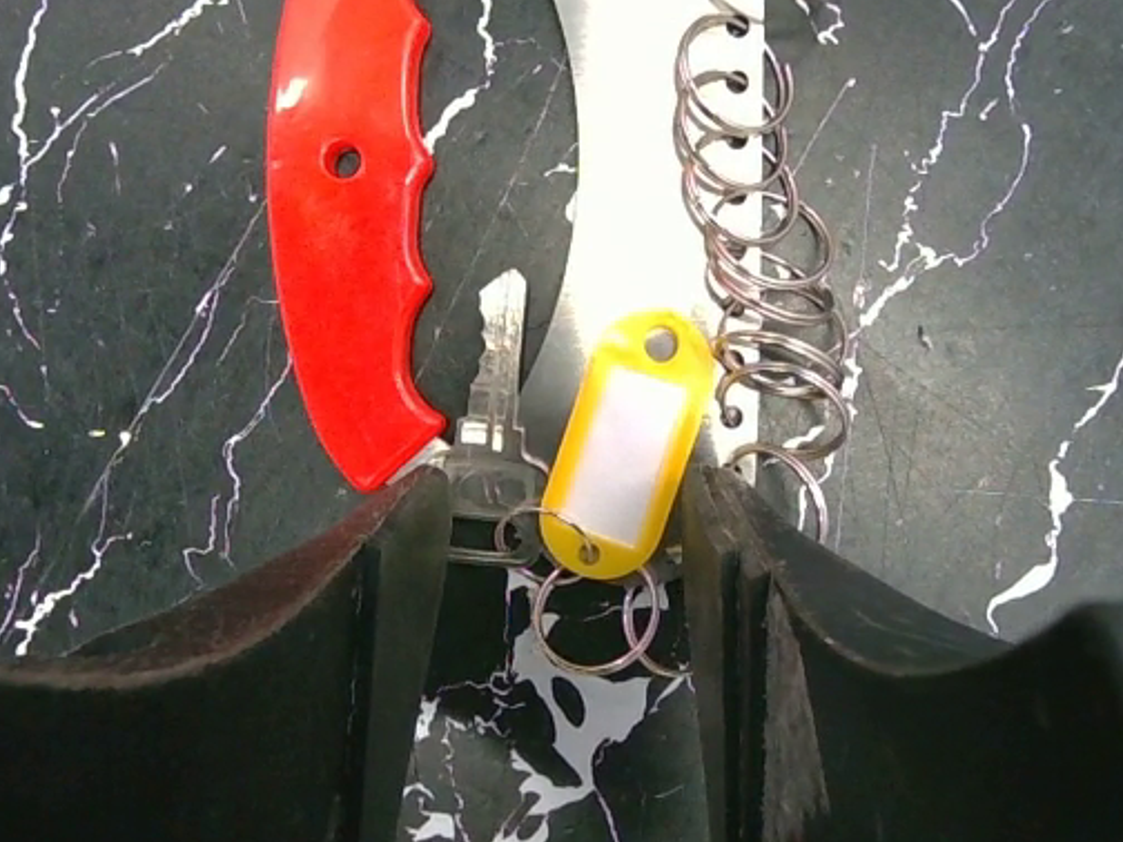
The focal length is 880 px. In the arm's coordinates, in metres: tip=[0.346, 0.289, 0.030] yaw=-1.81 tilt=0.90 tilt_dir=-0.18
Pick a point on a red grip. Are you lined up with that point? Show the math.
Red grip: pixel (350, 275)
Going straight down, the gripper lands at: (567, 478)
Gap right in the picture ≈ -0.040 m
Gap up in the picture ≈ 0.036 m
Picture right, in the arm's axes = (cos(yaw), sin(yaw)) = (cos(-1.81), sin(-1.81)) = (-0.237, -0.972)
Picture up, in the arm's axes = (-sin(yaw), cos(yaw)) = (0.972, -0.237)
Move = gap right · picture right + gap up · picture up = -0.040 · (-0.237, -0.972) + 0.036 · (0.972, -0.237) = (0.044, 0.030) m
Target = tip + move = (0.346, 0.289) + (0.044, 0.030) = (0.390, 0.319) m
Distance to move = √(0.044² + 0.030²) = 0.053 m
Lined up (within 0.02 m)? 0.053 ≥ 0.02, so no
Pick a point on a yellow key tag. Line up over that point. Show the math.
Yellow key tag: pixel (647, 384)
Going straight down, the gripper lands at: (567, 478)
Gap right in the picture ≈ 0.015 m
Gap up in the picture ≈ 0.016 m
Picture right, in the arm's axes = (cos(yaw), sin(yaw)) = (cos(-1.81), sin(-1.81)) = (-0.237, -0.972)
Picture up, in the arm's axes = (-sin(yaw), cos(yaw)) = (0.972, -0.237)
Move = gap right · picture right + gap up · picture up = 0.015 · (-0.237, -0.972) + 0.016 · (0.972, -0.237) = (0.012, -0.018) m
Target = tip + move = (0.346, 0.289) + (0.012, -0.018) = (0.358, 0.271) m
Distance to move = √(0.012² + (-0.018)²) = 0.022 m
Lined up before the move (within 0.02 m)? 0.022 ≥ 0.02, so no
